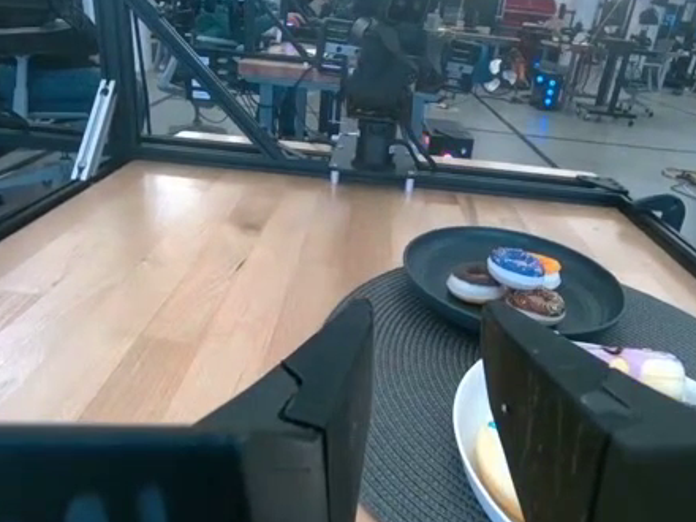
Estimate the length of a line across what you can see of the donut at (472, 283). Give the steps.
Real size: about 3.4 cm
Edges: (458, 297), (489, 274)
Size in the image = sqrt((489 - 458)^2 + (297 - 274)^2) = 39 px
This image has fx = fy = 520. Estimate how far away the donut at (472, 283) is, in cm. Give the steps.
Distance from the camera = focal length * real size / size in the image = 520 * 3.4 / 39 = 45.3 cm
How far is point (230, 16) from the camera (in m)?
2.225
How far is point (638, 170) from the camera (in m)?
2.981
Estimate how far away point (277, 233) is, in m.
0.548
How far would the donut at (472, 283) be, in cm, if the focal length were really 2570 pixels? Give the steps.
Distance from the camera = focal length * real size / size in the image = 2570 * 3.4 / 39 = 224.1 cm
